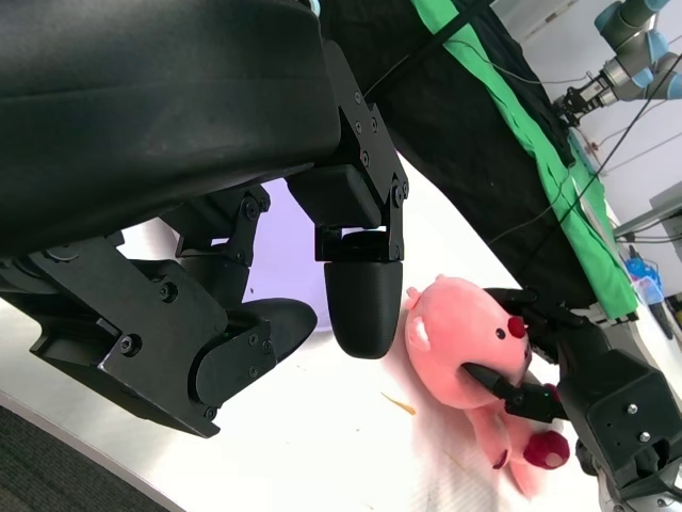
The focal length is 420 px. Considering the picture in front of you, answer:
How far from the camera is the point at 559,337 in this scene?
13.23 inches

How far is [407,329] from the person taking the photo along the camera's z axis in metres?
0.37

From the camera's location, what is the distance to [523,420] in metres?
0.36

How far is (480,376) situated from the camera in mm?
334

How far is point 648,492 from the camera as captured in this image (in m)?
0.27

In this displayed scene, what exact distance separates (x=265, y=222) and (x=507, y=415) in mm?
265

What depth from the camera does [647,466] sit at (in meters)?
0.27

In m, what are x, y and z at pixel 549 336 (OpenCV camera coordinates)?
(0.168, 0.067, 0.349)

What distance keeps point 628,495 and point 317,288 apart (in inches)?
10.10

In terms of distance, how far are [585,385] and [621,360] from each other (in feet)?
0.10

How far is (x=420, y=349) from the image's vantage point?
35.9cm

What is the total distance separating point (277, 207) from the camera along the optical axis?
35.2 centimetres

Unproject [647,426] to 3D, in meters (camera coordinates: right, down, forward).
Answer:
(0.188, 0.106, 0.261)

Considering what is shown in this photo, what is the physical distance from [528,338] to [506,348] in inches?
1.15

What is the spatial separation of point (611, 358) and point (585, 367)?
1.7cm

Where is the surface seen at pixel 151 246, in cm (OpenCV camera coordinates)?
(-11.7, -0.5, 25.4)

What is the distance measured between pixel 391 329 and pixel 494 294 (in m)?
0.27

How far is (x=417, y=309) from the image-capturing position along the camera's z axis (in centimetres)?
37.2
